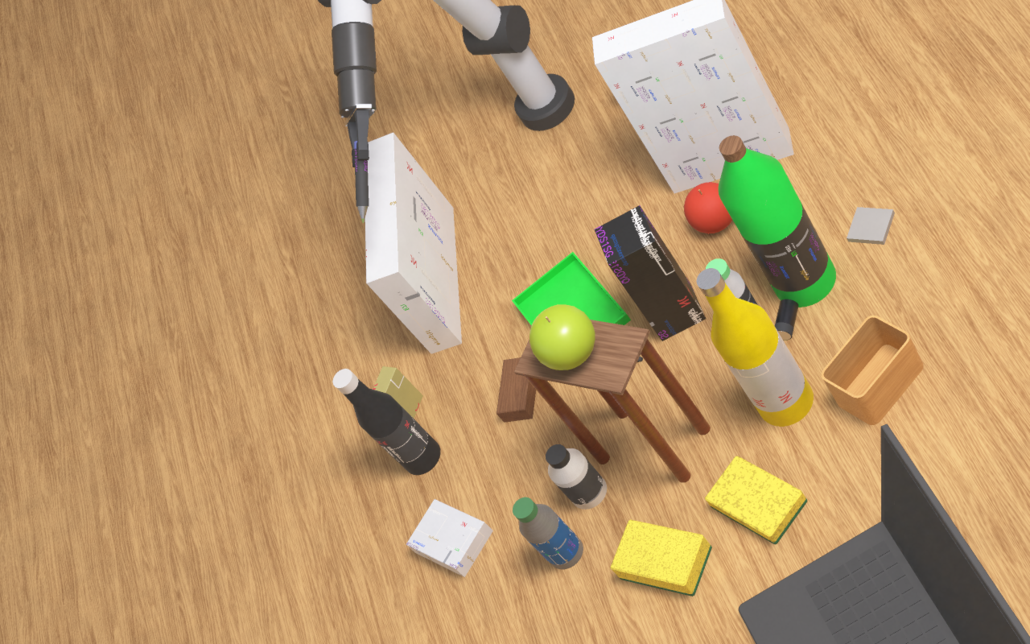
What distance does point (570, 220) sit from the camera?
2525 mm

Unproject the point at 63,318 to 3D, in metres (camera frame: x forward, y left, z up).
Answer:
(2.932, 0.802, 0.006)

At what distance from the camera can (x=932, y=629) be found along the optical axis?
191.9 cm

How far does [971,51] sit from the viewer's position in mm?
2360

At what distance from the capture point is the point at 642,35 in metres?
2.225

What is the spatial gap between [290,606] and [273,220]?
74.7 centimetres

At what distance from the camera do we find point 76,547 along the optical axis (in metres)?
2.615

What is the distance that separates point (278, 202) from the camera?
284.5 centimetres

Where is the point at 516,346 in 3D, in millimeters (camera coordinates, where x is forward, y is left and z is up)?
(2439, -2, -36)

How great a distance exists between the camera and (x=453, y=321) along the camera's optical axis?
8.148 ft

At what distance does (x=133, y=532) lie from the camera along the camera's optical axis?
2.577m

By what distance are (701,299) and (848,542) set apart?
0.459 metres

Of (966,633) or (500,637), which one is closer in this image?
(966,633)

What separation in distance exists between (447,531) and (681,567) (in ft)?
1.188

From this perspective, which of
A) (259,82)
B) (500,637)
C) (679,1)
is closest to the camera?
(500,637)

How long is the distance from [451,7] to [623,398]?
71.5 centimetres

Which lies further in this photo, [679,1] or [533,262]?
[679,1]

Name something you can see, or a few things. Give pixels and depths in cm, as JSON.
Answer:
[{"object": "sponge", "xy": [756, 499], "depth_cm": 209.5}]
